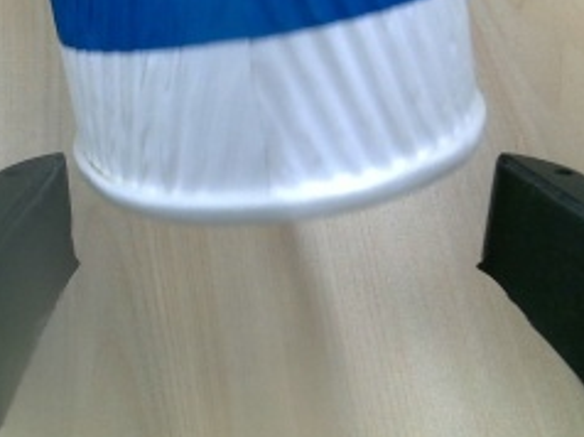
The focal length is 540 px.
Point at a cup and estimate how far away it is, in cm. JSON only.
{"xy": [263, 40], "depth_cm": 6.4}
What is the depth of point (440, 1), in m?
0.071
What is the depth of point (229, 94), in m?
0.067
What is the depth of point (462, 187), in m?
0.184
